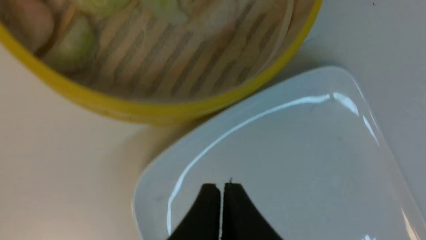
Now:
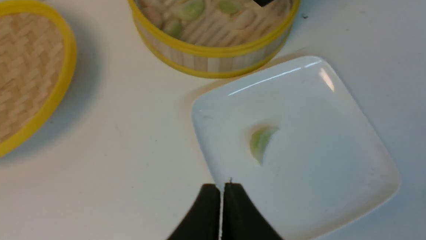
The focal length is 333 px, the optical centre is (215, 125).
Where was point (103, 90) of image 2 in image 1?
out of view
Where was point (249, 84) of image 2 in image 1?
[230, 128]
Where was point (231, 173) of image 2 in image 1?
out of view
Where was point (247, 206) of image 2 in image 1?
on the gripper
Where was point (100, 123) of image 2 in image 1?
out of view
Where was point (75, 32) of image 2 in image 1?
out of view
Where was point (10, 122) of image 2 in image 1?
out of view
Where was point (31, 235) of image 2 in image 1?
out of view
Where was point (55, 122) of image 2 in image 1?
out of view
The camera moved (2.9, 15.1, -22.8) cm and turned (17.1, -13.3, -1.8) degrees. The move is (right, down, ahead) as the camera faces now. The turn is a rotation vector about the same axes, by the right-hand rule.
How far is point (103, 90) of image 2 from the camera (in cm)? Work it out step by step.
Match in image 1: out of view, so can't triangulate
Depth by eye ~ 49.4 cm
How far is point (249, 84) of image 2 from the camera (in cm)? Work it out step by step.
Match in image 1: (230, 128)
Lens distortion: small
Without the rotation = (230, 128) rotated by (-17.1, 13.3, 1.8) degrees = (311, 235)
Disparity in y = 235 - 84 = 151 px
Pixels from centre = 235 - 125 = 110 px
Depth = (focal length * move down - pixels from centre * move ahead) / disparity = (333 * 15.1 - 110 * (-22.8)) / 151 = (5028.3 - (-2508)) / 151 = 7536.3 / 151 = 49.9 cm
